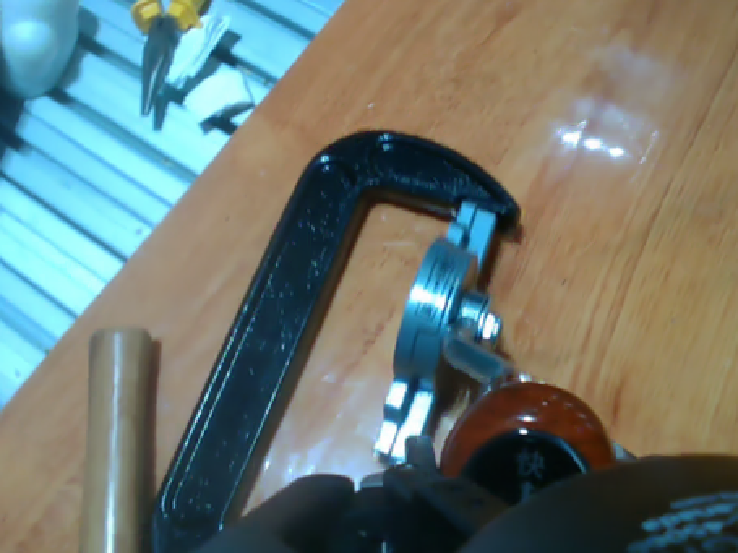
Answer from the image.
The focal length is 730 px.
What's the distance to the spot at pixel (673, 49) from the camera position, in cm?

The depth is 49.1 cm.

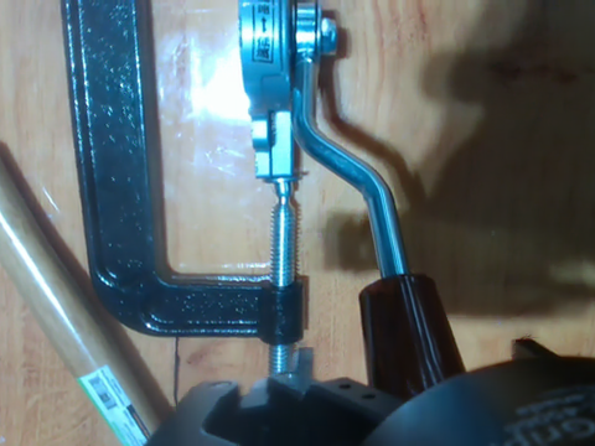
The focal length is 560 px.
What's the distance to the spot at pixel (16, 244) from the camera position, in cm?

The depth is 33.9 cm.

